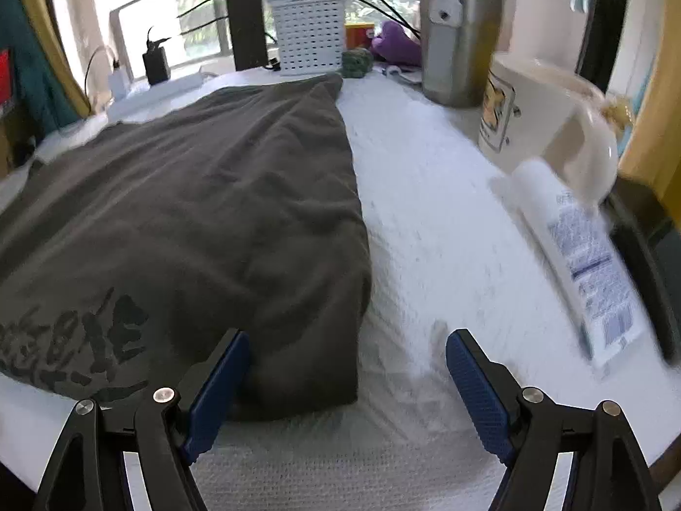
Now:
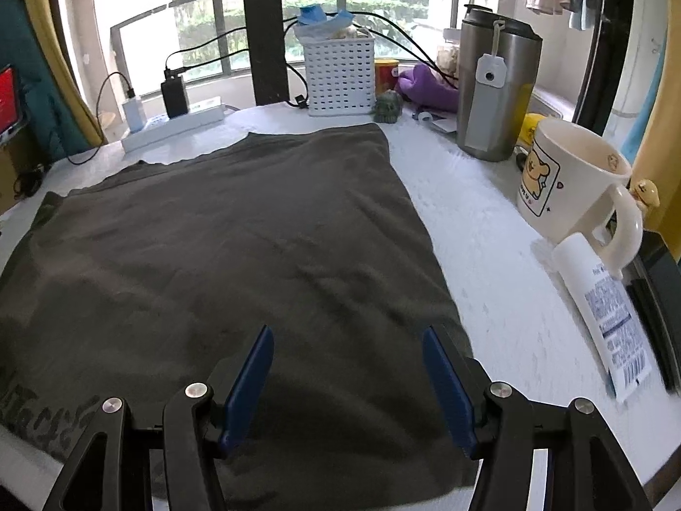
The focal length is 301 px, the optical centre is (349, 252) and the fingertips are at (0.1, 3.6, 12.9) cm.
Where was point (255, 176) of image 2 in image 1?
[211, 123]
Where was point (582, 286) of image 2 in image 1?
[544, 215]
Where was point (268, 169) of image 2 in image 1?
[225, 114]
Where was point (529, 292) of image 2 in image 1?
[478, 224]
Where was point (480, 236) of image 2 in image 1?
[427, 167]
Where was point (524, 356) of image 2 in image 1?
[463, 290]
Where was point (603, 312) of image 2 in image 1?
[571, 247]
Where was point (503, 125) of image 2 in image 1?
[467, 68]
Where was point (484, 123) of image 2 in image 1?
[442, 64]
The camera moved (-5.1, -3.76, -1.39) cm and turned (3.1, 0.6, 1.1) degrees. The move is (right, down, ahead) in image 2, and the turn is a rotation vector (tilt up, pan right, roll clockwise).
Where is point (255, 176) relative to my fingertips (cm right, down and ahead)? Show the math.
Match in image 1: (211, 123)
Lens distortion: too large to triangulate
Depth ≈ 28.3 cm
Right of the camera ≈ -9.3 cm
Down from the camera ≈ -7.5 cm
From the fingertips = (right, down, depth) − fingertips = (-9.3, -7.5, 28.3) − (0.1, 3.6, 12.9) = (-9.4, -11.1, 15.4) cm
Between the fingers? no
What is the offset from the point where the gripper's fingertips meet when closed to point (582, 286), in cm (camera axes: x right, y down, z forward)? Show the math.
Match in image 1: (544, 215)
Lens distortion: too large to triangulate
Depth ≈ 15.6 cm
Right of the camera ≈ 15.7 cm
Down from the camera ≈ 2.3 cm
From the fingertips = (right, down, depth) − fingertips = (15.7, 2.3, 15.6) − (0.1, 3.6, 12.9) = (15.6, -1.3, 2.7) cm
Between the fingers? no
